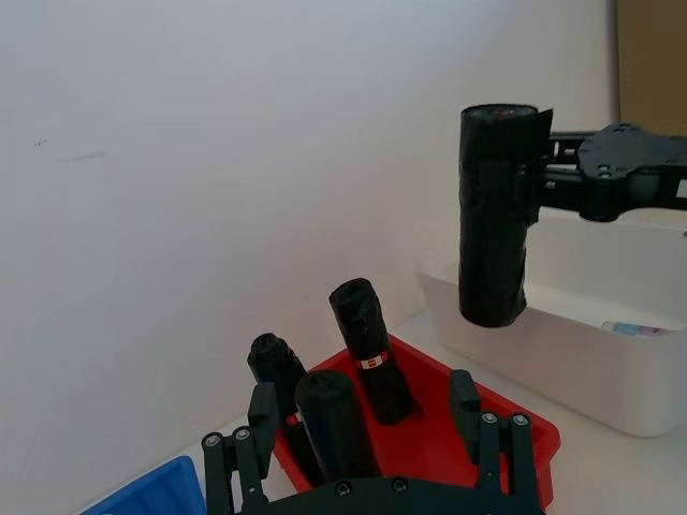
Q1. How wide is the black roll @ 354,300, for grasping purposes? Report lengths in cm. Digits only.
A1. 3.8

